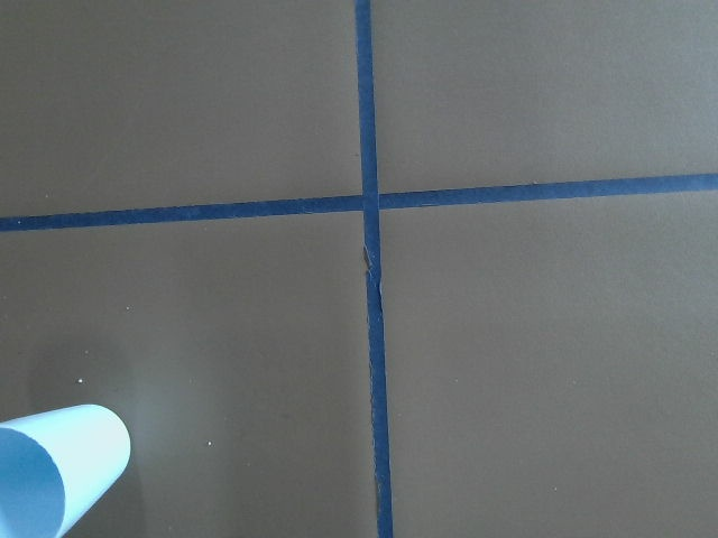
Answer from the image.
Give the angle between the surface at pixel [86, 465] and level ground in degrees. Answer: ~81 degrees.
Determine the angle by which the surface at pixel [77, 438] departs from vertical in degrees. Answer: ~8 degrees.
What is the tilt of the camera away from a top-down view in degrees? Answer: ~5 degrees.
